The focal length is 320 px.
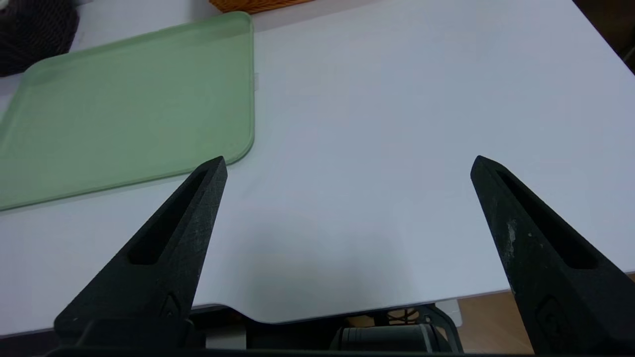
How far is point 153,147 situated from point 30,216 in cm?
16.3

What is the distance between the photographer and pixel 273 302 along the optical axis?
28.4 cm

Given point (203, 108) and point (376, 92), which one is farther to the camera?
point (203, 108)

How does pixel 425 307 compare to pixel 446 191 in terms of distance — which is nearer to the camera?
pixel 425 307

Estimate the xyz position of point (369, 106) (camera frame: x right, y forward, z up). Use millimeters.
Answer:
(55, 363, 84)

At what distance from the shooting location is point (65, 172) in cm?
39.8

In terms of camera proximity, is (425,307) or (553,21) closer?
(425,307)

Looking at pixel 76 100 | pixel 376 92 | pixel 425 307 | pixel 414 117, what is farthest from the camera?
pixel 76 100

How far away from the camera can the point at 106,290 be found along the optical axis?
65mm

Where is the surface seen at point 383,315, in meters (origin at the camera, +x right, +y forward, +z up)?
(0.052, 0.265, -0.111)

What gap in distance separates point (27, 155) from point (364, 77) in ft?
1.49

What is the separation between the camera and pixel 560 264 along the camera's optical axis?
0.234ft

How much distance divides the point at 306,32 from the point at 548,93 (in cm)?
30.1

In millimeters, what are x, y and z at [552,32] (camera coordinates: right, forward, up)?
(266, 365, 169)

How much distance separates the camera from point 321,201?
32.0 centimetres

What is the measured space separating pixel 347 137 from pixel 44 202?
369 millimetres

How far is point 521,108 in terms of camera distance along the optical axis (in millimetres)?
327

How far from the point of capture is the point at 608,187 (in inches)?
10.88

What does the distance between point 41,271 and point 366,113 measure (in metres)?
0.39

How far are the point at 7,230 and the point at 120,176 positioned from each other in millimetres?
144

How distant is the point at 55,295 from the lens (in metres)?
0.33

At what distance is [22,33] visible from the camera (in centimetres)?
45.7

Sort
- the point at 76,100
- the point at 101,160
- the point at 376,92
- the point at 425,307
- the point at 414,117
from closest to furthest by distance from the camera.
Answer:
the point at 425,307, the point at 414,117, the point at 376,92, the point at 101,160, the point at 76,100
